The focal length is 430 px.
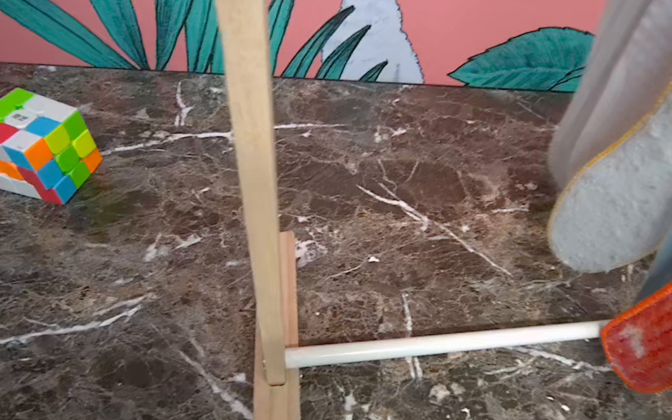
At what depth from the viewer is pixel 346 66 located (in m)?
0.576

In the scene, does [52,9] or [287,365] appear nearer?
[287,365]

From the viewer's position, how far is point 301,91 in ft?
1.726

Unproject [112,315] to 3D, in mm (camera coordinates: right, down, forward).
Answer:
(-159, 73, 332)

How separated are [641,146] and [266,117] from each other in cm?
24.1

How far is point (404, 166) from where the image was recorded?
457 millimetres

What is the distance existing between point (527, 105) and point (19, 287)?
55.6 cm

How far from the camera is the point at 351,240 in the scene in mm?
389

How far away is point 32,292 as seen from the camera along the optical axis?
34.2 cm

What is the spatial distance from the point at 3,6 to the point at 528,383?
604mm

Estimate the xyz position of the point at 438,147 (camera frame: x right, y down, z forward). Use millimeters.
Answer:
(118, -65, 482)

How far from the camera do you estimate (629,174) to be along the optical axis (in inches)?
10.28

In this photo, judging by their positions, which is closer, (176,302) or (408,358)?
(408,358)

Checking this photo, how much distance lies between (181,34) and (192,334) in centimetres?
34.7

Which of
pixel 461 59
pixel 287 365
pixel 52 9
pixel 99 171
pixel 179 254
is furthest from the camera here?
pixel 461 59

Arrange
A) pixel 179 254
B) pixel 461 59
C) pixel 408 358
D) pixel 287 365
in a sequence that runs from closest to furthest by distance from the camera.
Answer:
1. pixel 287 365
2. pixel 408 358
3. pixel 179 254
4. pixel 461 59

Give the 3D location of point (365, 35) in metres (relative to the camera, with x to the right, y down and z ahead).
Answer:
(0.041, -0.199, 0.551)

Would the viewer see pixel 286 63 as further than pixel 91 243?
Yes

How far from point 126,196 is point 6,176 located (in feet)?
0.272

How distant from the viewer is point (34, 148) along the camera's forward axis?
1.182 ft

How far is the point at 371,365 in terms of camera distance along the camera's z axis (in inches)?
12.36

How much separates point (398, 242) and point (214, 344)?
0.174 meters

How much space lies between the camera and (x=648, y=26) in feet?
0.866
